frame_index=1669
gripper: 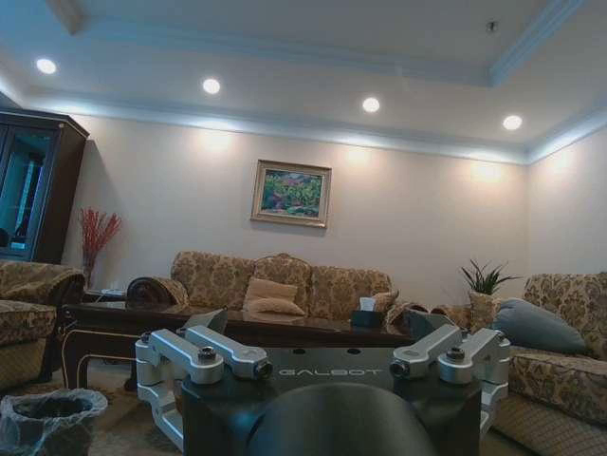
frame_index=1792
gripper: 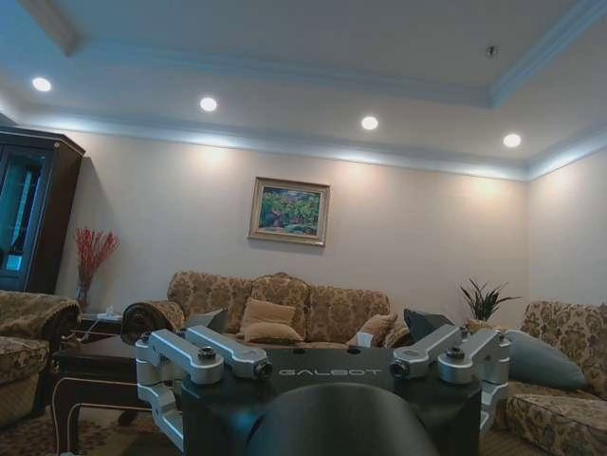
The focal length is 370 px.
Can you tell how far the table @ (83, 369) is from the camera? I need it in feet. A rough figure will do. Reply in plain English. The estimated depth of the table @ (83, 369) from the camera is 5 ft.
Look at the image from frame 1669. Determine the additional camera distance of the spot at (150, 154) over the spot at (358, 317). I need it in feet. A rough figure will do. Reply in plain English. The spot at (150, 154) is more remote from the camera than the spot at (358, 317) by 6 ft.
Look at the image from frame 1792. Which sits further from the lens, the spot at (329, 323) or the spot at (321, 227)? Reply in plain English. Between the spot at (329, 323) and the spot at (321, 227), the one that lies farther from the camera is the spot at (321, 227).
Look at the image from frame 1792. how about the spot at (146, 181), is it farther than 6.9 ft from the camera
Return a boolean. true
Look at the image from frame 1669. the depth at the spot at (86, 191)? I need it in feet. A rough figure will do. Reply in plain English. From the lens, the spot at (86, 191) is about 12 ft away.
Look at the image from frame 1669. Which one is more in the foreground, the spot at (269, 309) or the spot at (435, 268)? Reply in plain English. Of the spot at (269, 309) and the spot at (435, 268), the one in front from the camera's view is the spot at (269, 309).
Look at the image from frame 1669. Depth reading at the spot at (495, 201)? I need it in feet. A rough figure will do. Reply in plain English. The camera sees the spot at (495, 201) at a depth of 13 ft.
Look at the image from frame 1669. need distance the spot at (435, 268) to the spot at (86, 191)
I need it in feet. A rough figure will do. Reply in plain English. The spot at (435, 268) and the spot at (86, 191) sit about 12 ft from each other.
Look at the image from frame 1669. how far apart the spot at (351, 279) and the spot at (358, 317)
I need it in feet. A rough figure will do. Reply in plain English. The spot at (351, 279) and the spot at (358, 317) sit about 5 ft from each other.
